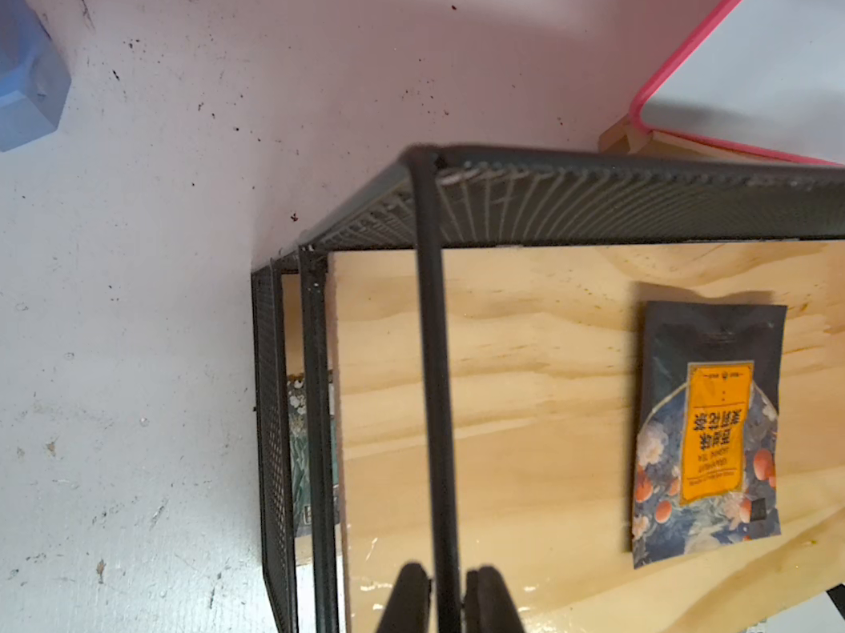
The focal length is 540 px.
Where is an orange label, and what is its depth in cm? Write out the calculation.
Position in the image: (707, 433)
Opposite edges: (709, 495), (722, 363)
Span in pixels = sqrt((722 - 709)**2 + (495 - 363)**2) = 133 px
Physical span ~ 4.9 cm
Depth = focal length * physical span / span in pixels = 540 * 4.9 / 133 = 19.9 cm
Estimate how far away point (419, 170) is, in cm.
8.0
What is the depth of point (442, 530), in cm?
7.9
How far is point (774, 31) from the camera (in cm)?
29.6
